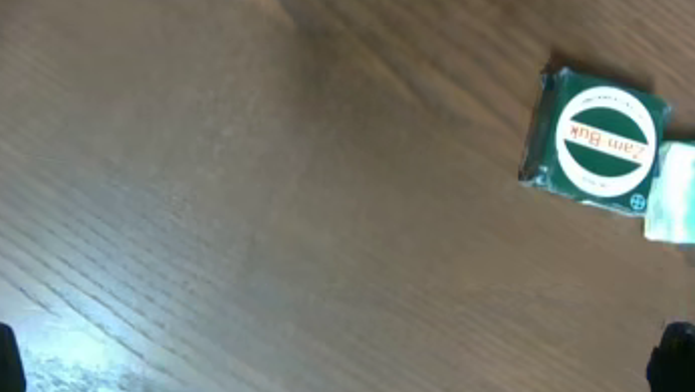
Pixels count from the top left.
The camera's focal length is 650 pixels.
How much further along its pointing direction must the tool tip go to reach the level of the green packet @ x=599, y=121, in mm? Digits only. 229
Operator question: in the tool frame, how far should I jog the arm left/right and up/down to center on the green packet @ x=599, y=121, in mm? right: 136 / down: 68
